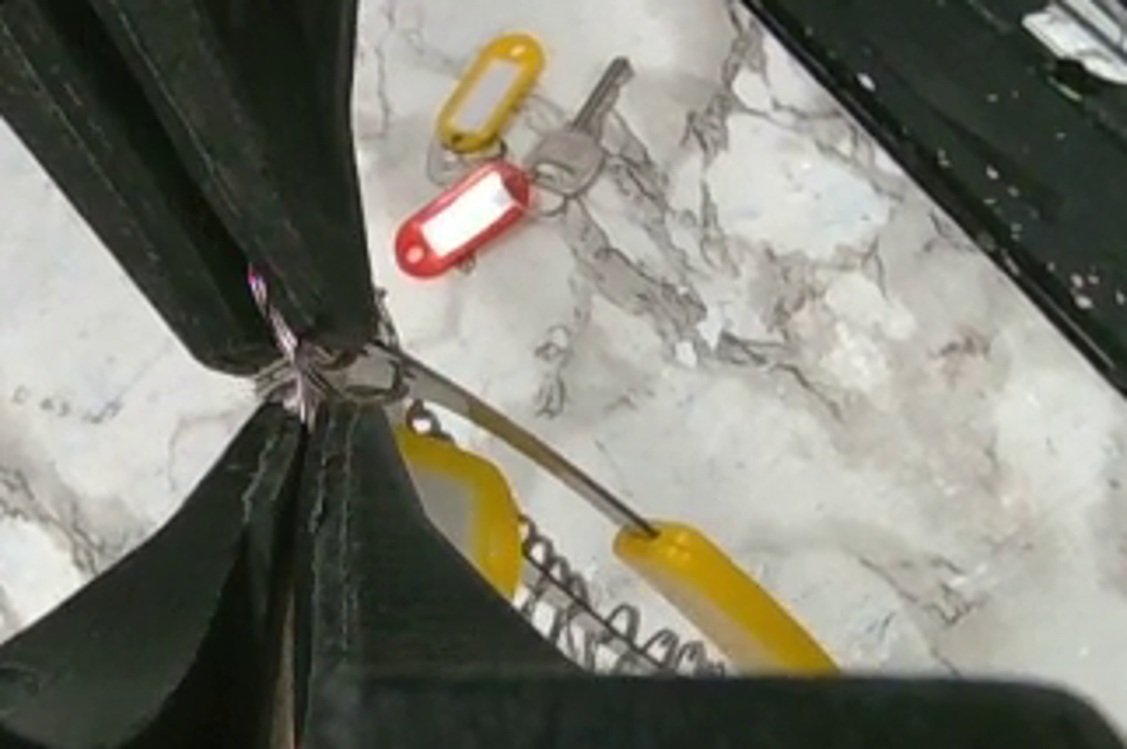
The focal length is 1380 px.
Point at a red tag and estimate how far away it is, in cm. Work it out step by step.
Location: (488, 204)
Endpoints: (400, 268), (524, 175)
Size in pixels = √((524 − 400)² + (268 − 175)²) = 155 px
Physical size ≈ 4.9 cm
Distance from the camera = focal length × physical size / size in pixels = 1380 × 4.9 / 155 = 43.6 cm
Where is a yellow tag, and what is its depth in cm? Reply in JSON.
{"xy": [463, 491], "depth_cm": 17.2}
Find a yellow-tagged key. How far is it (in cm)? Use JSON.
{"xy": [502, 71], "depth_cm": 46.0}
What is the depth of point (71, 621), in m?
0.087
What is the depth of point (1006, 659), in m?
0.334
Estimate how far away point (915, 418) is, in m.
0.368
